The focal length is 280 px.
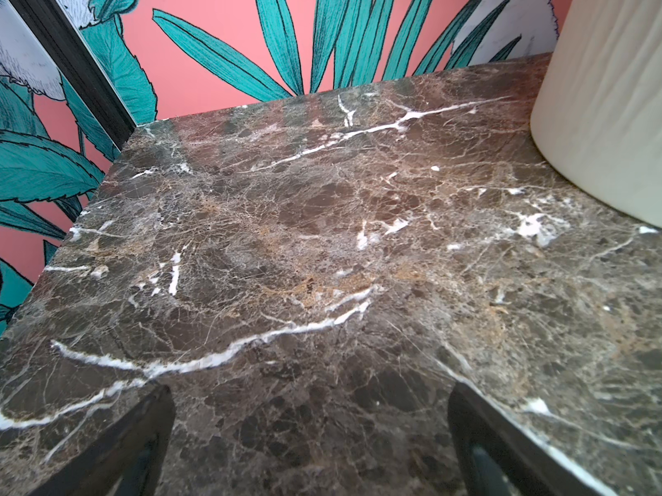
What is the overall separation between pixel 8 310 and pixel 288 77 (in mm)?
396

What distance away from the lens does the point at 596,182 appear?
0.208 metres

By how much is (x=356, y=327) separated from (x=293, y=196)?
126 mm

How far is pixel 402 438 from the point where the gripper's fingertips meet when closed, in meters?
0.074

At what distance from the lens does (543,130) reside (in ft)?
0.785

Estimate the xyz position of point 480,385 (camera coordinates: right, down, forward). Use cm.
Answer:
(7.6, 6.6, 15.3)

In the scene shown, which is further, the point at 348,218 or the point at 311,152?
the point at 311,152

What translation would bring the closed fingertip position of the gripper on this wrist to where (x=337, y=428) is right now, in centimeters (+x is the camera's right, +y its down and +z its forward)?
(1.1, 3.8, 5.1)

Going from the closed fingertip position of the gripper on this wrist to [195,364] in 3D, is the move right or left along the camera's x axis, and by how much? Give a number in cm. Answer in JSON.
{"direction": "left", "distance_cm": 7.7}

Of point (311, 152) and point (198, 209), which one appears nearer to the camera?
point (198, 209)

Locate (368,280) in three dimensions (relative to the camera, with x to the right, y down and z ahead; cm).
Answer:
(2.4, 2.0, 19.3)

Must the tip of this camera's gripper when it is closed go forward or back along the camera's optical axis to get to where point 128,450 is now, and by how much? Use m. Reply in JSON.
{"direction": "back", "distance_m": 0.027}

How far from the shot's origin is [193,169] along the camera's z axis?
0.290m

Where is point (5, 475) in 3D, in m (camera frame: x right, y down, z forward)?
(-0.179, 0.117, 0.143)

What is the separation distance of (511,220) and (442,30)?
281 millimetres

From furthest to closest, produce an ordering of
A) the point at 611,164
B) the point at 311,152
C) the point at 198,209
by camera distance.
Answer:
the point at 311,152
the point at 198,209
the point at 611,164

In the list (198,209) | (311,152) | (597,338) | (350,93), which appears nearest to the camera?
(597,338)

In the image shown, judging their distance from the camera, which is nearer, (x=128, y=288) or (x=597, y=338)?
(x=597, y=338)

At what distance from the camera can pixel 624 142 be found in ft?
0.607

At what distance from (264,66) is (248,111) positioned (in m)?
0.069

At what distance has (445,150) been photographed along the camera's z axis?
0.265 m

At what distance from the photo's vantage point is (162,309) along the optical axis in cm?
19.4

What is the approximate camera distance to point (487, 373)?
15.6 cm

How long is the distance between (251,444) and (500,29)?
489 millimetres

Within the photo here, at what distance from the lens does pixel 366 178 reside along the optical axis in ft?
0.833

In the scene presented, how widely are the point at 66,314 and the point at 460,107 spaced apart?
0.399m

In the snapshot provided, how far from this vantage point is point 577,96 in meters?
0.203
